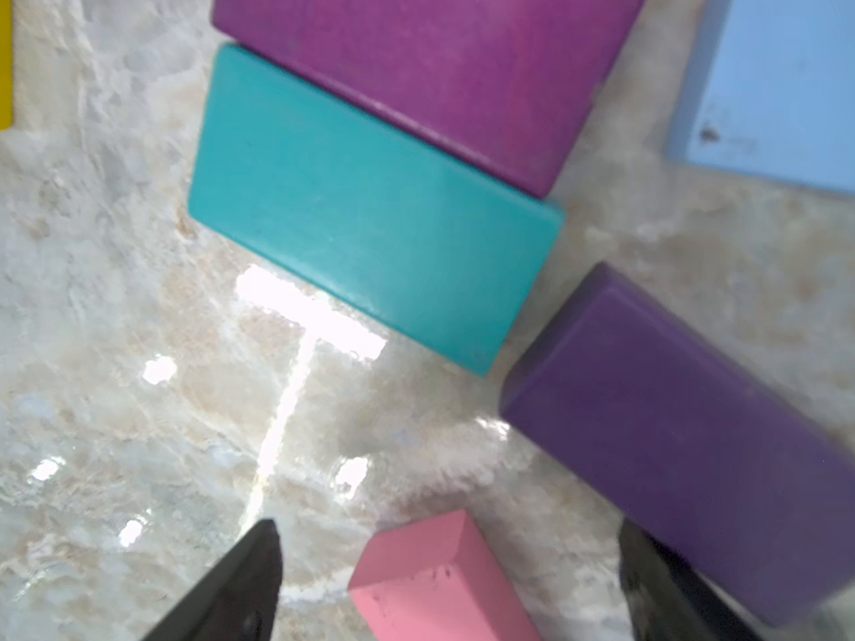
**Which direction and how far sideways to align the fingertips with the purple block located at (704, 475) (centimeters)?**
Relative to the jaws, the side-to-side position of the purple block located at (704, 475) is 4.0 cm right.

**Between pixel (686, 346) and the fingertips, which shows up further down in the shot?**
In the shot, the fingertips appear further down.

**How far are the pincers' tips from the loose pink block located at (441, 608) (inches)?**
From the end effector fingertips to the loose pink block located at (441, 608) it is 0.5 in.

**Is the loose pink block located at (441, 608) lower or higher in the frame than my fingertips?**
The loose pink block located at (441, 608) is lower in the frame.

